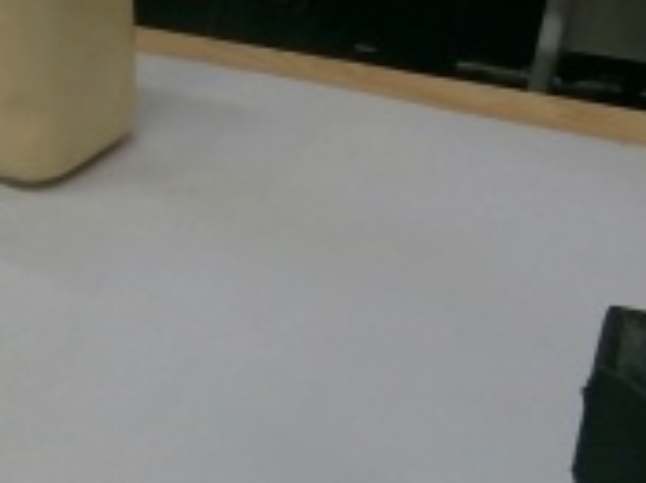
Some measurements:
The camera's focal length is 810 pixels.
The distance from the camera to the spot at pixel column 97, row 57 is 13.3 in.
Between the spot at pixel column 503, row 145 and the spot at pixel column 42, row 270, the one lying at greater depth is the spot at pixel column 503, row 145.
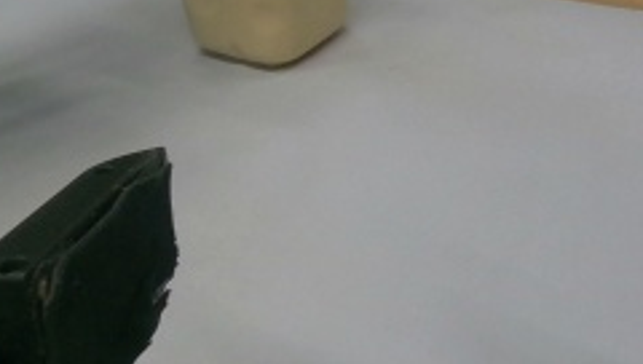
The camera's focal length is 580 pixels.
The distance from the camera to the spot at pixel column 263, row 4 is 12.5 in.
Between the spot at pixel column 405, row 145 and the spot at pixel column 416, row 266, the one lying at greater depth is the spot at pixel column 405, row 145.
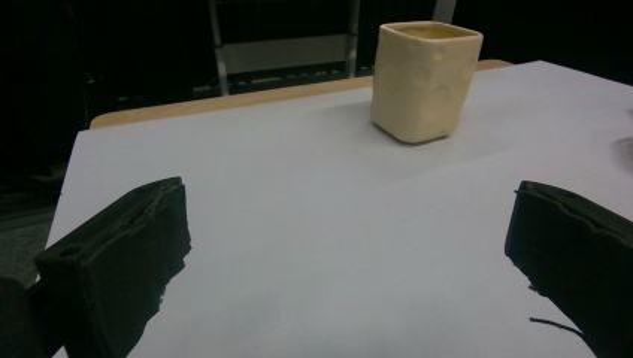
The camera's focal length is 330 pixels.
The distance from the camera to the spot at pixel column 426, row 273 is 8.5 in.
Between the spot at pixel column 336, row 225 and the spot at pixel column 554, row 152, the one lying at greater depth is the spot at pixel column 554, row 152.
